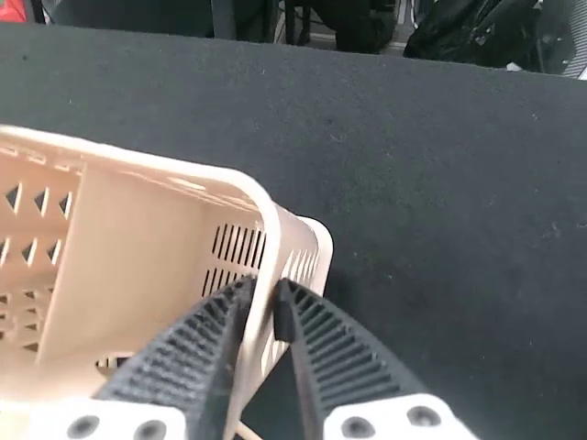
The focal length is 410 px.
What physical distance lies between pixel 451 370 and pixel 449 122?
19.6 cm

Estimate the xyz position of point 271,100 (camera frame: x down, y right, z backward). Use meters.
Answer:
(-0.102, -0.028, -0.352)

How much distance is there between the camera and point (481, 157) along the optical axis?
0.323m

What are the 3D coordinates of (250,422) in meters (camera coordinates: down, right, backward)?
(0.115, -0.030, -0.236)

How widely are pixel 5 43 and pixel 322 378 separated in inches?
18.03

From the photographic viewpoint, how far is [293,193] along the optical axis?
307 mm

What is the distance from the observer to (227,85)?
0.360 metres

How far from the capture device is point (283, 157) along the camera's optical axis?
32.3 centimetres

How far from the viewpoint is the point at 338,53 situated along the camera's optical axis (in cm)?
37.9

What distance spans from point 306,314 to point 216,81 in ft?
0.987

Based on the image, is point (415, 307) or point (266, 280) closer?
point (266, 280)

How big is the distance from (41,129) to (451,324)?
0.345 m

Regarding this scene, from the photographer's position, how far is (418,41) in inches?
42.22

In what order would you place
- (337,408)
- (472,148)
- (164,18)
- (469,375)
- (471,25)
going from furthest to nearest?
(471,25) > (164,18) > (472,148) > (469,375) > (337,408)

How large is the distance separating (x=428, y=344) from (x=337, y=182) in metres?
0.129

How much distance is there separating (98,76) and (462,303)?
13.78 inches

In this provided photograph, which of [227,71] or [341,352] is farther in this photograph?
[227,71]

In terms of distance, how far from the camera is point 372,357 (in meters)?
0.095

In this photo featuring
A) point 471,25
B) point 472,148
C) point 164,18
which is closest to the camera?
point 472,148

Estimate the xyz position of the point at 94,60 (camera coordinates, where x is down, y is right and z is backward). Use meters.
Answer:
(-0.145, -0.189, -0.376)

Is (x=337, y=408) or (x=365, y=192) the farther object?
(x=365, y=192)

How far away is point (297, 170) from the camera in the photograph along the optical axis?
0.317 meters

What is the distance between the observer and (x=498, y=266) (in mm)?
281
